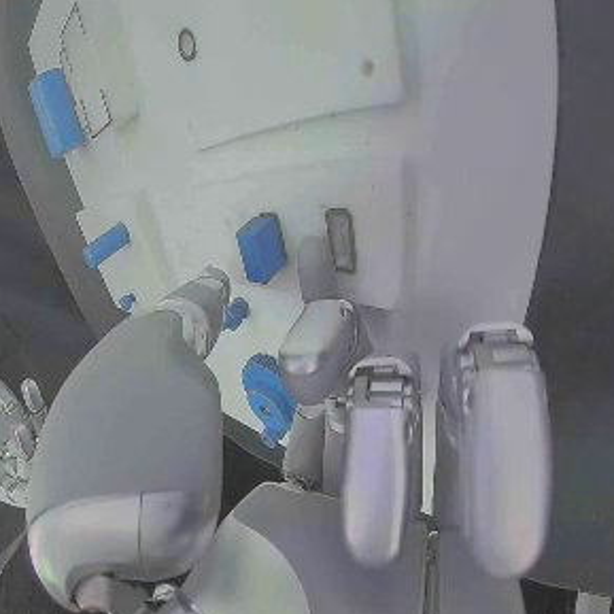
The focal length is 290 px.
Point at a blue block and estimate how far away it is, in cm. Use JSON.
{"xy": [260, 241], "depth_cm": 12.2}
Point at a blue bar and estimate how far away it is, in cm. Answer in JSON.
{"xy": [111, 241], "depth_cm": 20.4}
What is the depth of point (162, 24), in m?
0.106
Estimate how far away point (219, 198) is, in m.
0.147
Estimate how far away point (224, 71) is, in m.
0.104
